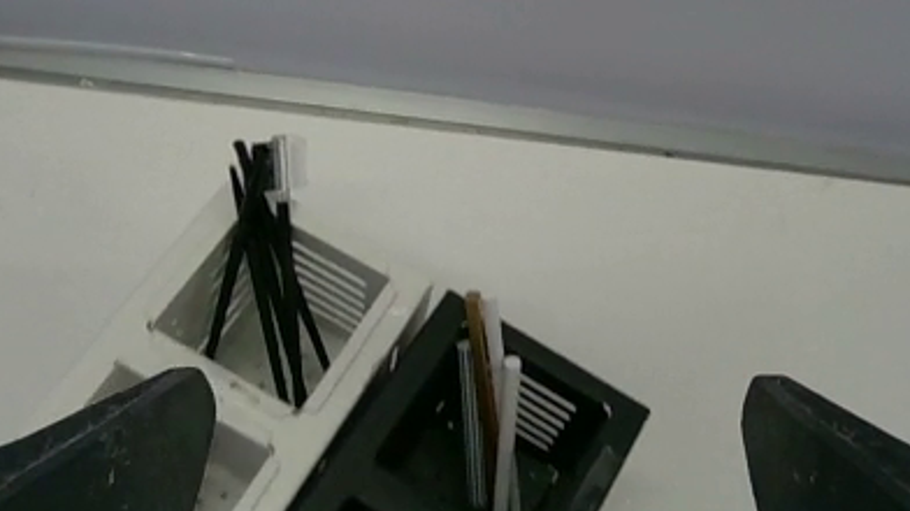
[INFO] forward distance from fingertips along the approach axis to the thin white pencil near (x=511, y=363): 5.7 in
